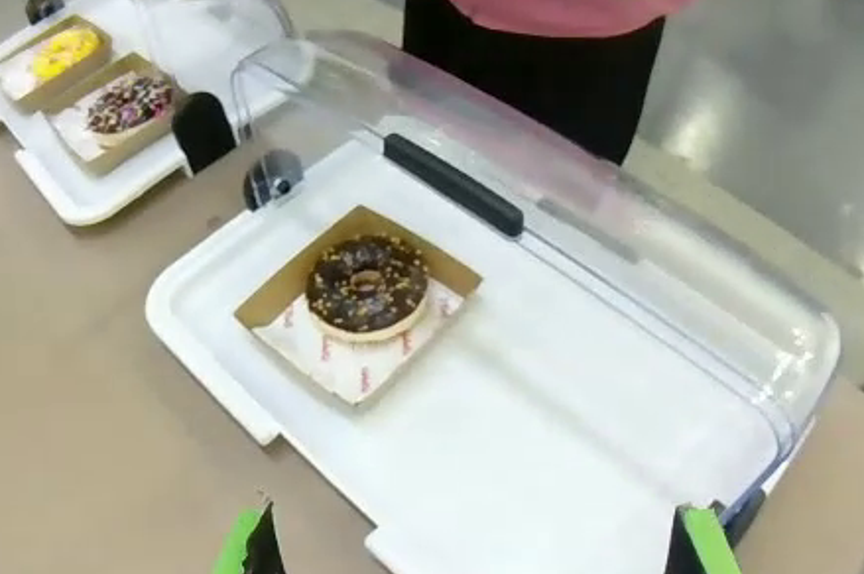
Query: The brown cardboard box at [355, 372] — how wide is it in reality?
A. 5.5 inches
B. 8.2 inches
Result: A
Query: In this image, is the donut at [369, 282] narrower than 5.6 inches?
A. Yes
B. No
Result: A
Query: Of the donut at [369, 282] and the tray at [526, 523], which lies nearer to the camera?
A. the tray
B. the donut
Result: A
Query: dist the brown cardboard box at [355, 372] to the donut at [369, 282]?
A. 5.9 inches
B. 2.8 inches
C. 1.9 inches
D. 4.1 inches
Result: B
